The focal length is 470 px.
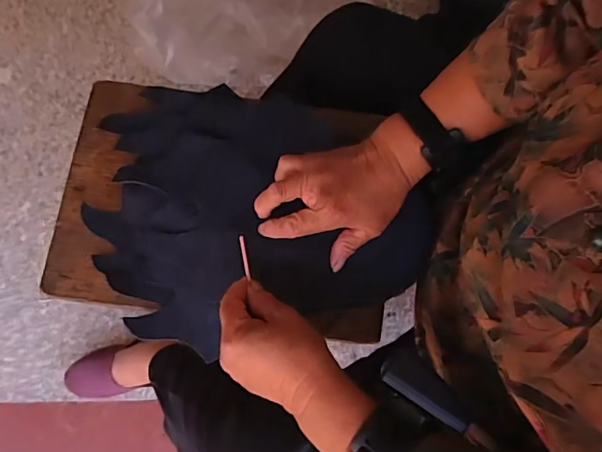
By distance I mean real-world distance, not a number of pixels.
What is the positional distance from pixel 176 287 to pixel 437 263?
0.240m

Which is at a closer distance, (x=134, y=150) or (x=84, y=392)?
(x=134, y=150)

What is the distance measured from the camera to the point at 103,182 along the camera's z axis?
19.06 inches

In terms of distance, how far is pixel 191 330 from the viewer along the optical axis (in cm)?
44.0

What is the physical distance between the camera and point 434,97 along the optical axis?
0.392 meters

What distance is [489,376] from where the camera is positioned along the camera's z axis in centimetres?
39.1

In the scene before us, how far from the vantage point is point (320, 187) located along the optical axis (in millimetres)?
403

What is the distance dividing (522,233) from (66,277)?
41.2cm

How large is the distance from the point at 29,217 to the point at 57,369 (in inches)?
11.30

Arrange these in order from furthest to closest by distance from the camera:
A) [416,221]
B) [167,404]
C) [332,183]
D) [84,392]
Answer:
[84,392]
[167,404]
[416,221]
[332,183]

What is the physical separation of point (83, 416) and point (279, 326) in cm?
65.4

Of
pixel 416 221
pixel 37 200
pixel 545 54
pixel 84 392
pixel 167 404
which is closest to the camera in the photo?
pixel 545 54

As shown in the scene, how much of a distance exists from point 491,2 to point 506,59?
59.3 centimetres

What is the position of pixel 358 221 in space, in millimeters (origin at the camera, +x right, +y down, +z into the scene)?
(50, -4, 408)

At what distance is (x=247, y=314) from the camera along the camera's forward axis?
1.238ft

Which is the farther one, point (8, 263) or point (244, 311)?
point (8, 263)

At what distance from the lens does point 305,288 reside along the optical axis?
1.459 ft

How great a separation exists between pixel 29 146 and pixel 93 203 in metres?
0.576

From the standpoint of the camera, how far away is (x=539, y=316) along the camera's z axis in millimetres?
277

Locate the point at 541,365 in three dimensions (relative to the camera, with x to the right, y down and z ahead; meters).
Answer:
(0.136, 0.078, 0.264)

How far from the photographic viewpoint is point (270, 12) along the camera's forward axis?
927 millimetres

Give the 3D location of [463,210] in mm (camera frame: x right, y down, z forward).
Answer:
(144, -14, 411)

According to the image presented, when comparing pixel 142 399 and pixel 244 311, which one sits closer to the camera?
pixel 244 311
